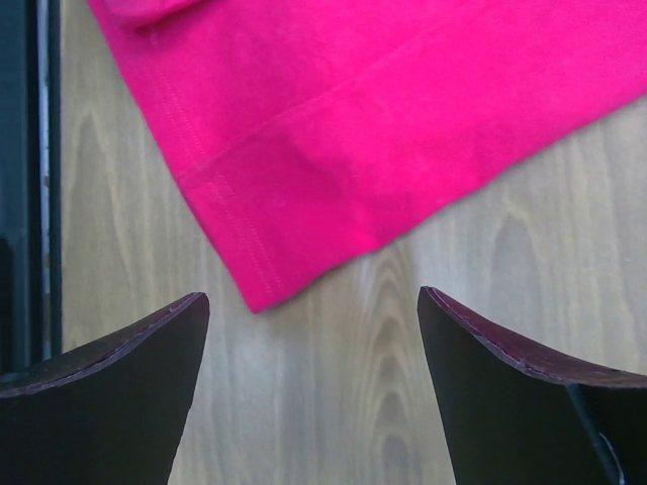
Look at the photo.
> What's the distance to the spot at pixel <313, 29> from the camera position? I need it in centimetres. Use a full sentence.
The z-distance from the camera to the spot at pixel <313, 29> is 22.2 cm.
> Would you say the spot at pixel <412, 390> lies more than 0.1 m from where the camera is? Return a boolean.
true
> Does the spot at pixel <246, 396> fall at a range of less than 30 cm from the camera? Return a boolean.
true
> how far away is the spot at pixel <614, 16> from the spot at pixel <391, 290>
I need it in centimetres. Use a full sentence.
The straight-line distance between the spot at pixel <391, 290> and the spot at pixel <614, 16> is 18.6 cm.
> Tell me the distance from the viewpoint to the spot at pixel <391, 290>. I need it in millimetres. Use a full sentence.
The camera sees the spot at pixel <391, 290> at a depth of 220 mm.
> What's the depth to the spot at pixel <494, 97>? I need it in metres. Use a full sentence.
From the lens, the spot at pixel <494, 97> is about 0.211 m away.
